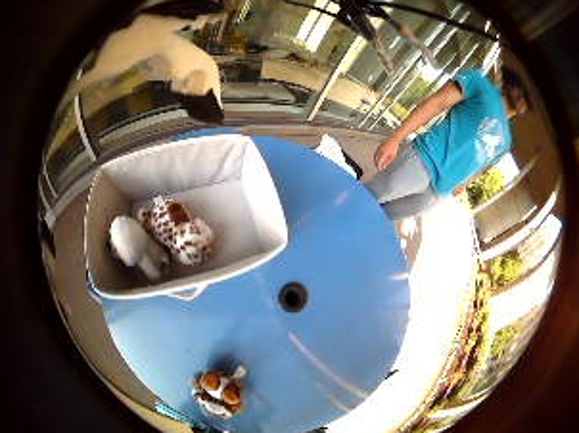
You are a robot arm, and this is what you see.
Which is at a greater distance from the camera, the spot at pixel column 296, row 225 or the spot at pixel column 292, row 332?
Of the spot at pixel column 296, row 225 and the spot at pixel column 292, row 332, the one farther from the camera is the spot at pixel column 296, row 225.
Estimate the true distance between the spot at pixel column 395, row 284 and the spot at pixel column 292, row 332. In millimetres, please.
The distance from the spot at pixel column 395, row 284 to the spot at pixel column 292, row 332 is 417 mm.
At what distance from the camera does the spot at pixel column 317, row 297 appear in millimetres?
From the viewpoint of this photo, the spot at pixel column 317, row 297 is 336 mm away.
